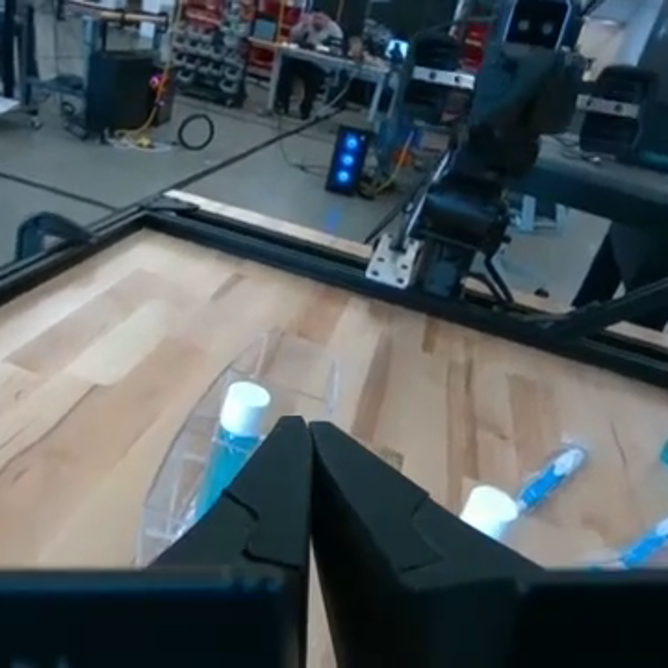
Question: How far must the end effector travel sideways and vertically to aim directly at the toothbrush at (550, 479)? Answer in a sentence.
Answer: To aim the arm at the toothbrush at (550, 479), jog it 198 millimeters to the right and 181 millimeters down.

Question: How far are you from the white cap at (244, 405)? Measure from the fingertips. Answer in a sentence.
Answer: Measured at the fingertips, my distance to the white cap at (244, 405) is 174 millimeters.

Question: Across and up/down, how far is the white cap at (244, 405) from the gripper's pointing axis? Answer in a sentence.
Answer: To center the white cap at (244, 405) on the tool axis, the gripper moves 14 millimeters to the left and 70 millimeters down.

